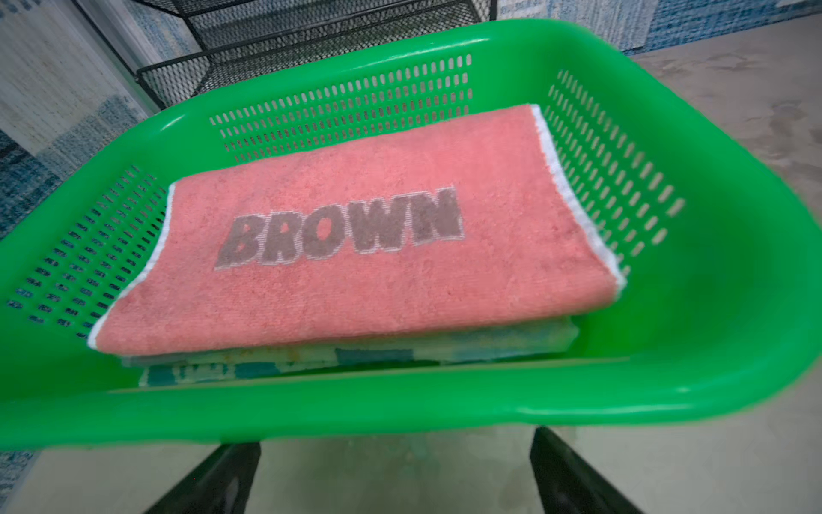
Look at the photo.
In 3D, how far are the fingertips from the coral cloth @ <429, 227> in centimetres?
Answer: 9.0 cm
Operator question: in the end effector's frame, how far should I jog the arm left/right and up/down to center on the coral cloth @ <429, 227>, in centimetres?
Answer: Right by 2.1 cm, up by 2.7 cm
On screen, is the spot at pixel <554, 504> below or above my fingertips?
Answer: Below
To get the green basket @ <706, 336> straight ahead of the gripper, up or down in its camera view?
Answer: Up
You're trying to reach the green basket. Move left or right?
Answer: Right
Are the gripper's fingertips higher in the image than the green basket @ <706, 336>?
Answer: No
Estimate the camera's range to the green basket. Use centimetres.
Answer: 8.3 cm
